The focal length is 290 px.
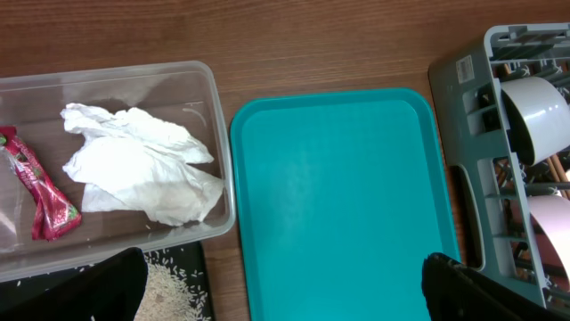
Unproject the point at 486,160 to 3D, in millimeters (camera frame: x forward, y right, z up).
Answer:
(388, 272, 2)

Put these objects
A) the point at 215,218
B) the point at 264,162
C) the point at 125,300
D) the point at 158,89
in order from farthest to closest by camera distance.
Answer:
the point at 264,162 > the point at 215,218 > the point at 158,89 > the point at 125,300

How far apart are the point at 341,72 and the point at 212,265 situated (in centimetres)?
33.4

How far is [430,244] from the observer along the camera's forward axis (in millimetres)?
423

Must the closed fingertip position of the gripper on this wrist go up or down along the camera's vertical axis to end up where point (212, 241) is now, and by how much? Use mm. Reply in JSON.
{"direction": "down", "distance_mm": 71}

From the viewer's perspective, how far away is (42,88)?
288 millimetres

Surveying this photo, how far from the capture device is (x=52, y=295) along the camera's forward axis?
0.062 m

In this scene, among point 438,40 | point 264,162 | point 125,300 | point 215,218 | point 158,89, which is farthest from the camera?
point 438,40

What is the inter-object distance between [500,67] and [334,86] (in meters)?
0.237

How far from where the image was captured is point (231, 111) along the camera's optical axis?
0.407 meters

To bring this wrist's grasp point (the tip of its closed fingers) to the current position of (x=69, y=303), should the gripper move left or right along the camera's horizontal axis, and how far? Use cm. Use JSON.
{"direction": "left", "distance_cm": 4.6}

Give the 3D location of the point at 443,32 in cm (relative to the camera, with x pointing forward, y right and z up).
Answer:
(48.9, 26.8, 21.9)

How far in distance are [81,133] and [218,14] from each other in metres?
0.248

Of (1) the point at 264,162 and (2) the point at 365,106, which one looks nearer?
(1) the point at 264,162

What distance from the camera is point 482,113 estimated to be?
384 mm

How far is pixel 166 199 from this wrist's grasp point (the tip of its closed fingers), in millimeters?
299

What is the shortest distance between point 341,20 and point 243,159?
272mm

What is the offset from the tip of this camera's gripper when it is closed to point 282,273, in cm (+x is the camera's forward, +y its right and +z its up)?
(28.9, -0.3, -11.5)

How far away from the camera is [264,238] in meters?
0.387

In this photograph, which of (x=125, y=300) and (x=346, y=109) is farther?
(x=346, y=109)

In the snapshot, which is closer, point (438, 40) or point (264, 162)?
point (264, 162)

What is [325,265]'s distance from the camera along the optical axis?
395 millimetres

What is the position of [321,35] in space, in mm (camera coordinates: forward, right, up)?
(449, 55, 196)

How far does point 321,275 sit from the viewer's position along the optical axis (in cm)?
39.2

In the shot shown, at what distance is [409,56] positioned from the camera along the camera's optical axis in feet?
1.544

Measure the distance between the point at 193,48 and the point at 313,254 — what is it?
33.4 centimetres

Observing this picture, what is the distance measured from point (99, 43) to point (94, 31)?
18 mm
